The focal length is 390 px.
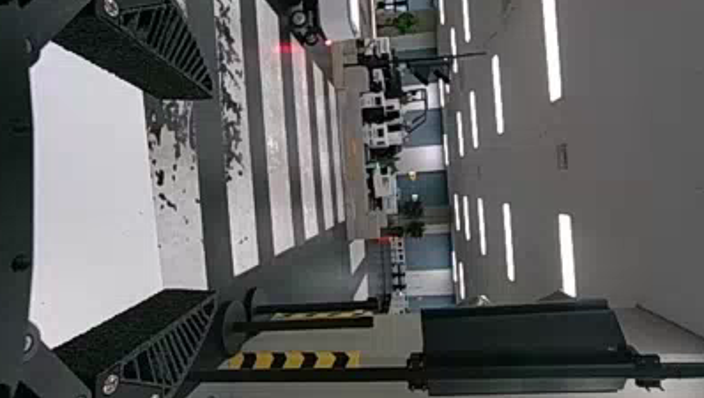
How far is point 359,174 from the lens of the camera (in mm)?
7343

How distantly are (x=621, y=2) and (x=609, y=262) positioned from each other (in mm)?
1931

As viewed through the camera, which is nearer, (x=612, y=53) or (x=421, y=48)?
(x=612, y=53)

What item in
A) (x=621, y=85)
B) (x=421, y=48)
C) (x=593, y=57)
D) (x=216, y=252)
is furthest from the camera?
(x=421, y=48)

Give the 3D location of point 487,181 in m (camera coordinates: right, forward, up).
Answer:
(2.665, 7.546, 0.349)

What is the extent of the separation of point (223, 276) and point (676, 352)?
2498 millimetres

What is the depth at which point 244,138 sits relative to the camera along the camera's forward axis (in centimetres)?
278.5

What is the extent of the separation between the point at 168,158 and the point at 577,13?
348.8 cm

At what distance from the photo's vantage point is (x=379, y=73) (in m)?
8.846

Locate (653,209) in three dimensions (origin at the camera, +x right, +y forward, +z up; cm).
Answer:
(195.1, 245.3, -6.9)

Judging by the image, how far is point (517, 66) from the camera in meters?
5.088

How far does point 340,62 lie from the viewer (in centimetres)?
650.2

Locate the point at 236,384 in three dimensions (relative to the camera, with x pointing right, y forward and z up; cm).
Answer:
(-70.8, 235.6, -113.6)

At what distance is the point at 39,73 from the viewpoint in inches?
17.60

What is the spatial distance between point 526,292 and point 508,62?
3.283m

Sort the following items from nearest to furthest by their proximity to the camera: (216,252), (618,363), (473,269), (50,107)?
(50,107), (618,363), (216,252), (473,269)

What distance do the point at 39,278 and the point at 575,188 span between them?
399.6 cm

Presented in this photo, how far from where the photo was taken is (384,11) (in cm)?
1414.2

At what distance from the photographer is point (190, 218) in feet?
6.710

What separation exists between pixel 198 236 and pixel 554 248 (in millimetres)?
3715

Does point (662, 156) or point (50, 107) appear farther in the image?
point (662, 156)

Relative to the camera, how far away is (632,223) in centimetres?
268.3

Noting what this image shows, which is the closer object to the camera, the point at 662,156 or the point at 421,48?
the point at 662,156
